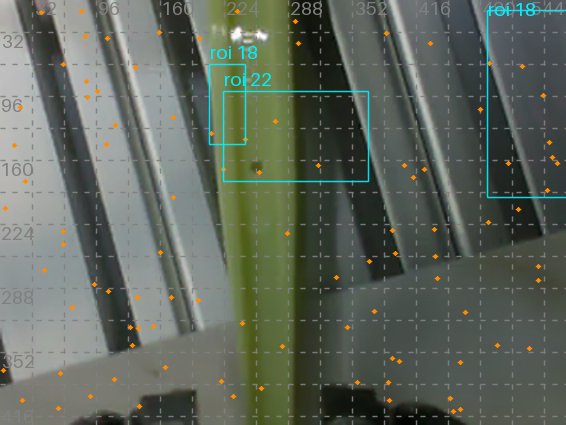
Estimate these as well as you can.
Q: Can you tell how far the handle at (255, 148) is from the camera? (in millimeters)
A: I'd say 272 mm.
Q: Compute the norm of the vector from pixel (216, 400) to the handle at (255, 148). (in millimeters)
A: It comes to 73 mm.
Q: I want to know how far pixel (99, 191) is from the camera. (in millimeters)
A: About 284 mm from the camera.
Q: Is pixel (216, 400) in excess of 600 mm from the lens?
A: Nope
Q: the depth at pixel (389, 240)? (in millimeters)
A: Roughly 276 mm.
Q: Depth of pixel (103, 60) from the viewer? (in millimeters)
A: It's roughly 282 mm from the lens.
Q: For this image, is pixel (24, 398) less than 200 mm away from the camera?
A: Nope
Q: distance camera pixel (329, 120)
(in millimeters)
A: Roughly 276 mm from the viewpoint.
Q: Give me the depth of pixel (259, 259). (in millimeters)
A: 275 mm from the camera.
